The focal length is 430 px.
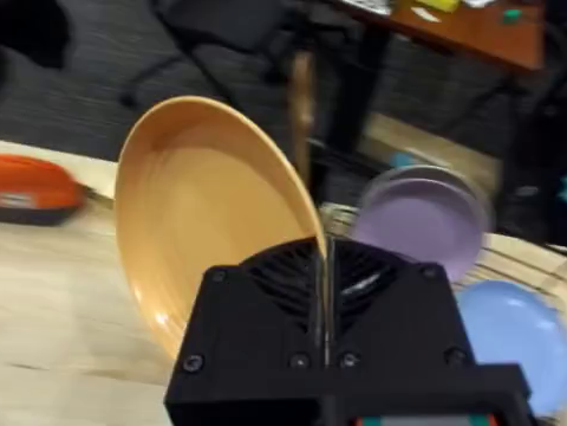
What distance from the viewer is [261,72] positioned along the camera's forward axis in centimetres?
225.4

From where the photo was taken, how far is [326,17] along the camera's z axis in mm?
2475

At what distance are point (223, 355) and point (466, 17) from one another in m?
1.672

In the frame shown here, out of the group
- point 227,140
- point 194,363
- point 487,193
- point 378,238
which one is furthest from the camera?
point 487,193

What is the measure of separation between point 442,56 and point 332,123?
163.2 cm

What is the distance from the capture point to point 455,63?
2982 mm

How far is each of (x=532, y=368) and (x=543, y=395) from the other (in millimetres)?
38

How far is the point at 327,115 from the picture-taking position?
2.129 m

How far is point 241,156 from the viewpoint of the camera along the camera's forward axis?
0.725ft

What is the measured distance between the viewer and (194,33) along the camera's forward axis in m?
1.818

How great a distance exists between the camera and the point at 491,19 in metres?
1.493

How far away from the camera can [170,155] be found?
0.246 meters

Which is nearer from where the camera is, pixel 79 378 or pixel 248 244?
pixel 248 244

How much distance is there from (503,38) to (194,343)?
64.40 inches

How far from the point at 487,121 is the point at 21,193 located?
2.437 metres

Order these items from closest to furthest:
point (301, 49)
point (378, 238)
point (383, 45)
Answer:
point (378, 238) → point (383, 45) → point (301, 49)

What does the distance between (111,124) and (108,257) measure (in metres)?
1.491

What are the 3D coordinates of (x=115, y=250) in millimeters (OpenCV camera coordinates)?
(-227, 50, 607)

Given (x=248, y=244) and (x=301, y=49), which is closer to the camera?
(x=248, y=244)

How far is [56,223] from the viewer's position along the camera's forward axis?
61.6 centimetres

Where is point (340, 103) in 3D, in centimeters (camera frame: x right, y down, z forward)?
(24.4, -46.4, 181.2)

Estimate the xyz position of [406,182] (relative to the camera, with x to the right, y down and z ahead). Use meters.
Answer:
(0.159, -0.039, 0.544)

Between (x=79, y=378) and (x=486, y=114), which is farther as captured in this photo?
(x=486, y=114)
